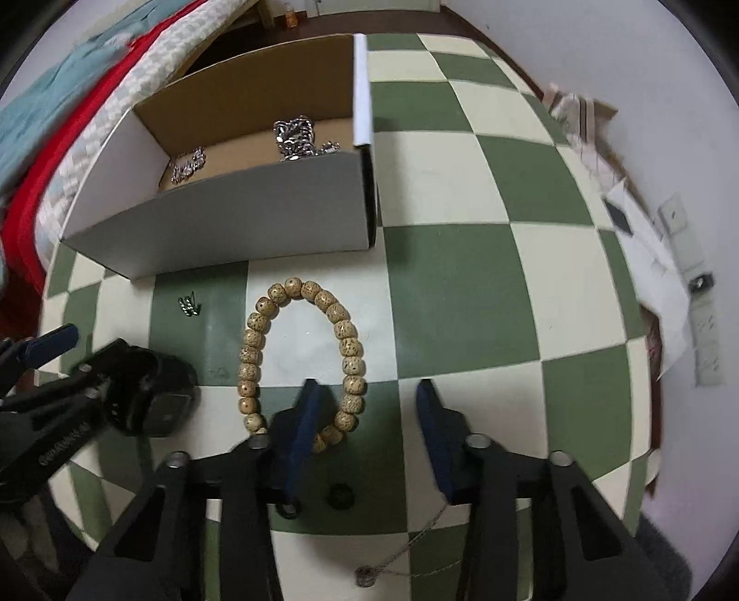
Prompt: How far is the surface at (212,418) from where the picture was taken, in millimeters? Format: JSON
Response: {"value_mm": 126}

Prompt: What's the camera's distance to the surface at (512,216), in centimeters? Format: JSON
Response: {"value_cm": 14.5}

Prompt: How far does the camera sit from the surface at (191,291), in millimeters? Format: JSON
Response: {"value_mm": 144}

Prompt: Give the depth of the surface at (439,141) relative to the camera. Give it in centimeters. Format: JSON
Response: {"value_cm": 16.1}

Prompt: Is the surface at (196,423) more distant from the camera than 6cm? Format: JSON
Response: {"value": true}

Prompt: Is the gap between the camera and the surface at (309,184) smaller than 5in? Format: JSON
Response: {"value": true}

